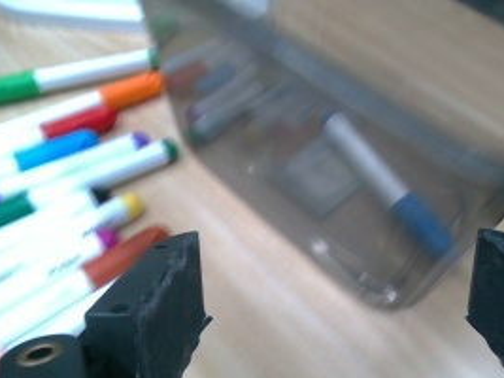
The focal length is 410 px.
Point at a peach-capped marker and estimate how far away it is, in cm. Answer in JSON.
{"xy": [134, 89], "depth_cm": 29.5}
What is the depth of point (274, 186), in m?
0.213
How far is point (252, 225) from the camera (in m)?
0.250
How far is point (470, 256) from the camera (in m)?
0.253
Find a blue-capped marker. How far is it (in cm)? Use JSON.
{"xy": [387, 188], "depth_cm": 15.1}
